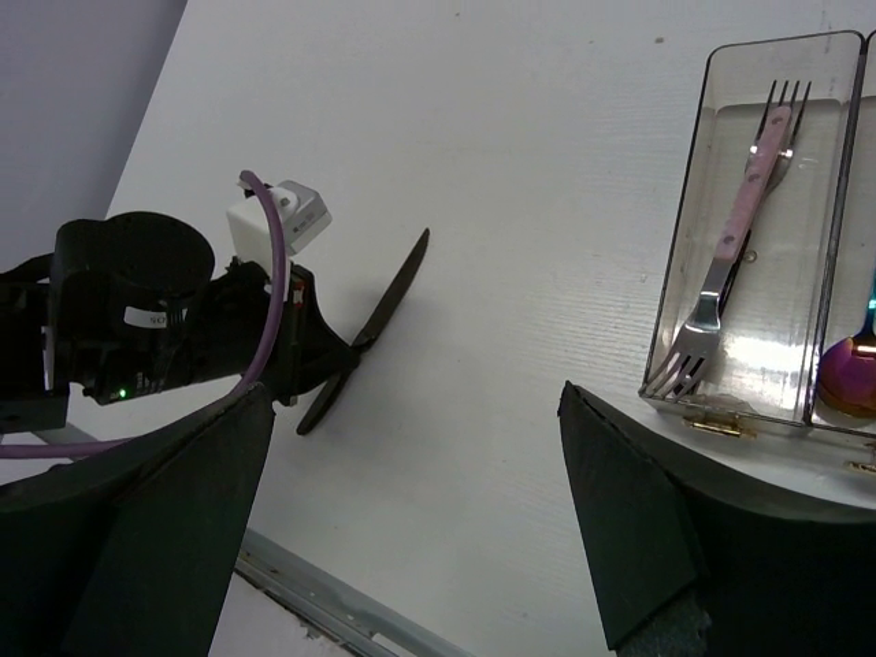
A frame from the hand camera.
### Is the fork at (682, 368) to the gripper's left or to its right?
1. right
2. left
1. right

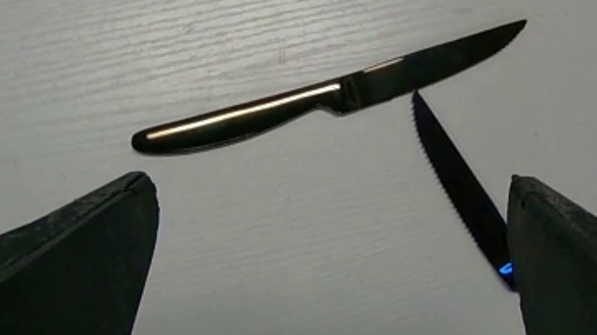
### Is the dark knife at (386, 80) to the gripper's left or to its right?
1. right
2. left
1. right

